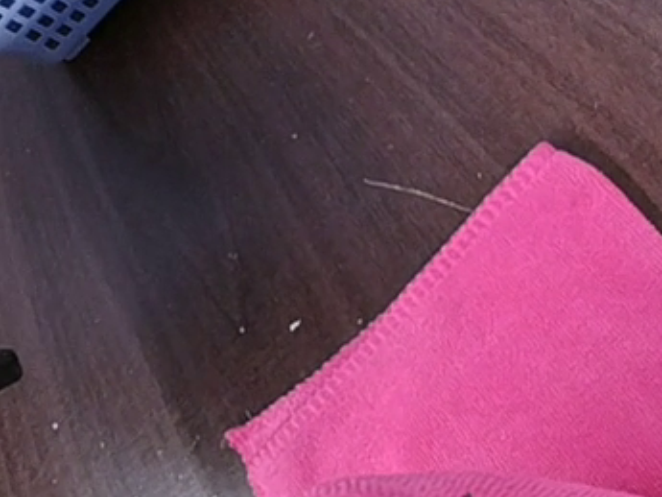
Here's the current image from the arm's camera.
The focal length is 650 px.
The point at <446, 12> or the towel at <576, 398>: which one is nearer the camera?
The towel at <576, 398>
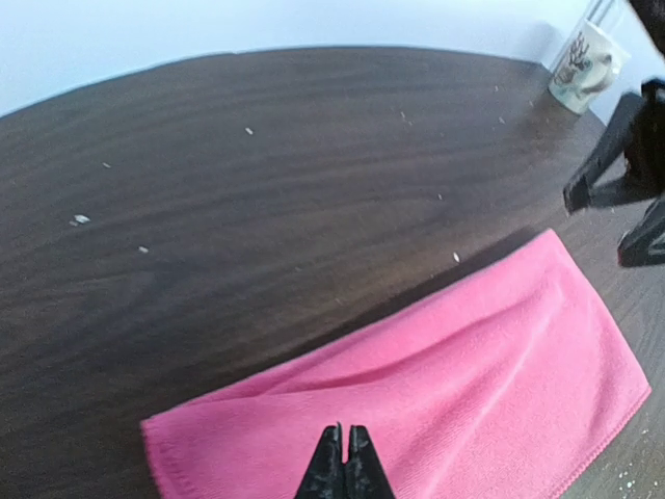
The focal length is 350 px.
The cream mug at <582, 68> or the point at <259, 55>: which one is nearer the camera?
The point at <259, 55>
